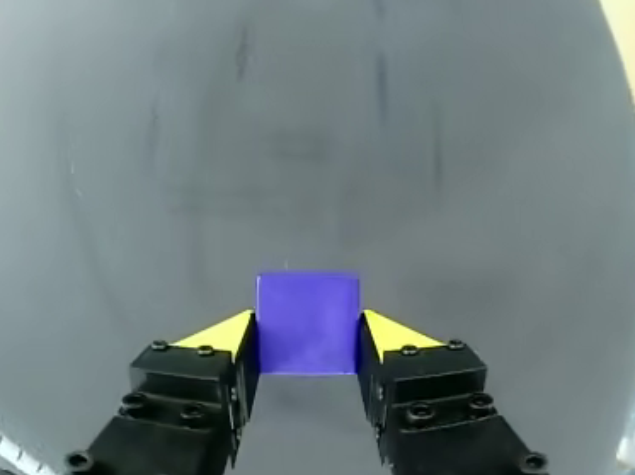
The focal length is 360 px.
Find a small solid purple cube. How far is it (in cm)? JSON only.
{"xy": [307, 315], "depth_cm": 9.7}
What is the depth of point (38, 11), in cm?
22.5
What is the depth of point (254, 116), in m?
0.20
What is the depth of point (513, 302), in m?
0.17
